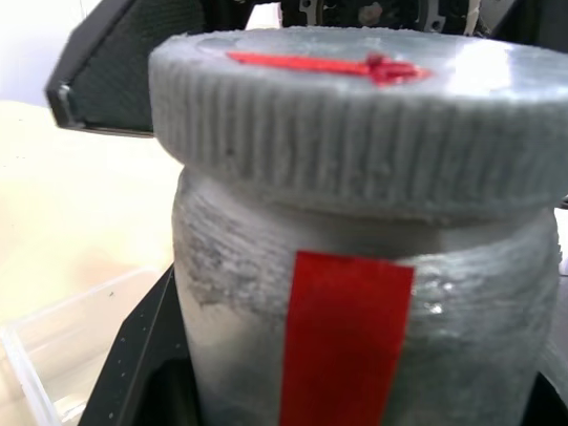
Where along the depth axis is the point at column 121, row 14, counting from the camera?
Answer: The point at column 121, row 14 sits about 8 cm away.
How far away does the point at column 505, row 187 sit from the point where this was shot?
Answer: I'd say 5 cm.
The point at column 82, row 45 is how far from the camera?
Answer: The point at column 82, row 45 sits about 7 cm away.
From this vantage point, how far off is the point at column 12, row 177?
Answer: It's 47 cm away.
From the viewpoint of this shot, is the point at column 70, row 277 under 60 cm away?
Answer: yes
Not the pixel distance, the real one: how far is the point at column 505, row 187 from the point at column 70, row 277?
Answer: ~34 cm
